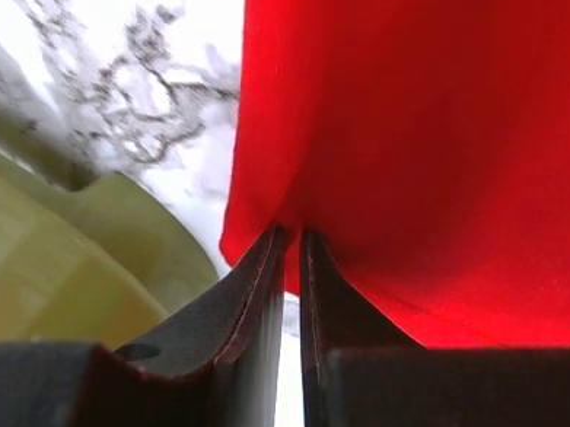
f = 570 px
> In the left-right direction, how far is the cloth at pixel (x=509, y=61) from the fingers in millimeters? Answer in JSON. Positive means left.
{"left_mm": -37}
